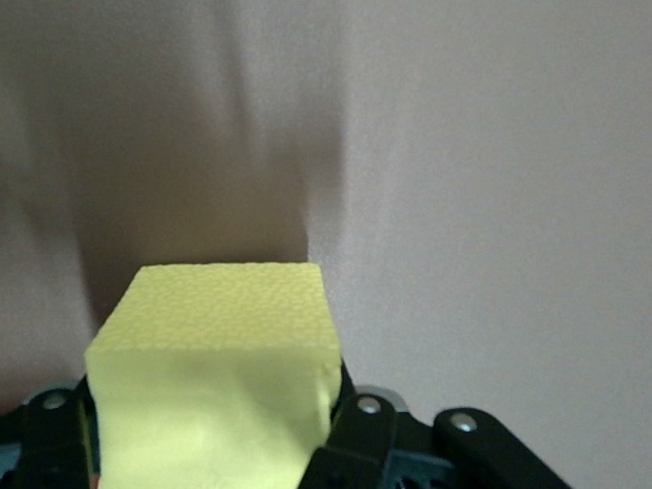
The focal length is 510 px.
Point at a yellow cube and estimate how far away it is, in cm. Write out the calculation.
Position in the image: (214, 378)
Opposite edges: (88, 376), (340, 376)
Apparent size = 340 − 88 = 252 px
Real size ≈ 5.8 cm
Distance = focal length × real size ÷ apparent size = 510 × 5.8 ÷ 252 = 11.7 cm
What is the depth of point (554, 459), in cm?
22.3
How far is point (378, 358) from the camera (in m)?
0.194
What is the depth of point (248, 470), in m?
0.120
